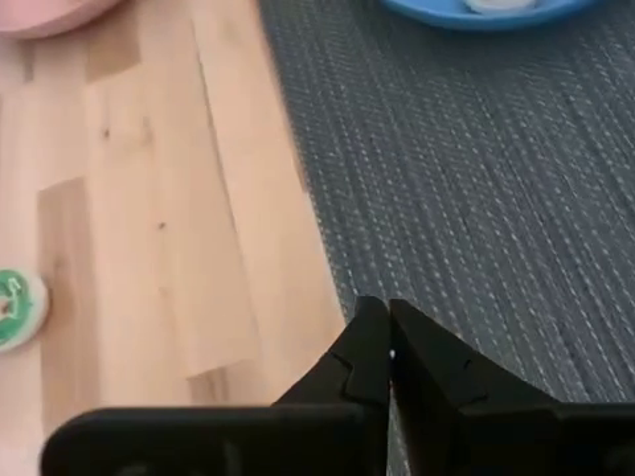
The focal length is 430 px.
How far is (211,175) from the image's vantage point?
0.880ft

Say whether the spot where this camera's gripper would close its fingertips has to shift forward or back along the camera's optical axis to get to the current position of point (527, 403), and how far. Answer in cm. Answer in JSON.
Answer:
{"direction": "back", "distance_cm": 5.2}

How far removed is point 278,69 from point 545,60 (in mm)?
160

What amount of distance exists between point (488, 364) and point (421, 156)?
18.1 cm

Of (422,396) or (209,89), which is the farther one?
(209,89)

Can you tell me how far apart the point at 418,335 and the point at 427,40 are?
22.9 centimetres

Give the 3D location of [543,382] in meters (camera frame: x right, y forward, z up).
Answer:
(0.102, 0.187, -0.066)

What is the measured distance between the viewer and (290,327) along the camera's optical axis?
0.23 meters

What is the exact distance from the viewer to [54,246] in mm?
282

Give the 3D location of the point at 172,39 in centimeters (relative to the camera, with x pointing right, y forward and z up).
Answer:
(-10.2, 31.4, 14.1)

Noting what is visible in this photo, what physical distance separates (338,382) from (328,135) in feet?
0.68

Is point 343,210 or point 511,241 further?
point 343,210

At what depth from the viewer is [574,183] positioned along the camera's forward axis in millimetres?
209

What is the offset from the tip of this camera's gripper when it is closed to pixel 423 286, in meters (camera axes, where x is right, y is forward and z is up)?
(0.035, 0.106, -0.004)

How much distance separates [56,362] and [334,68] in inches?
9.44

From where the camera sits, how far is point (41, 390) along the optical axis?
0.831 ft

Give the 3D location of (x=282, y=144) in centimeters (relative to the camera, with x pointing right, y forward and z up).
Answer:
(-2.0, 26.1, 5.6)

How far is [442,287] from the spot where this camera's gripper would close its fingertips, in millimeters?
112

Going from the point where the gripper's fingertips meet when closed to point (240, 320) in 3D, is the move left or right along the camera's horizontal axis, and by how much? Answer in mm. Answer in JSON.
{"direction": "left", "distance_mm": 59}

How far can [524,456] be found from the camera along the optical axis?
1.56 inches

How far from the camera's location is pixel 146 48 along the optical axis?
318 millimetres

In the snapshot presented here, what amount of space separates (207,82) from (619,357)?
283 mm

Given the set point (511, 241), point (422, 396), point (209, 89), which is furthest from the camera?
point (209, 89)

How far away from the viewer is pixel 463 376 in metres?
0.07

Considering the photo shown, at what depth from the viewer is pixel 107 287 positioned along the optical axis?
263 mm

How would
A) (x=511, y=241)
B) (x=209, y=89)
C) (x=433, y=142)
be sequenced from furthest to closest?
(x=209, y=89), (x=433, y=142), (x=511, y=241)
